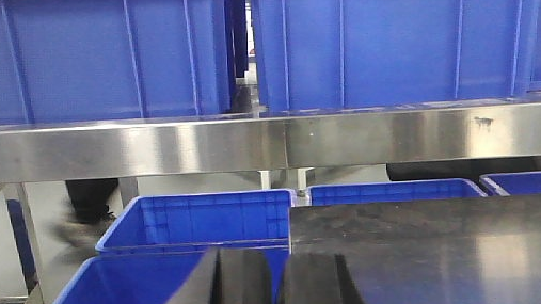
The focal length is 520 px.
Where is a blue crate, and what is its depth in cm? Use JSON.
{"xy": [396, 32], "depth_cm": 59.4}
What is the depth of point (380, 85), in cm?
61.2
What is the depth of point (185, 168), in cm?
58.7
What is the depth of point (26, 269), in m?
1.497
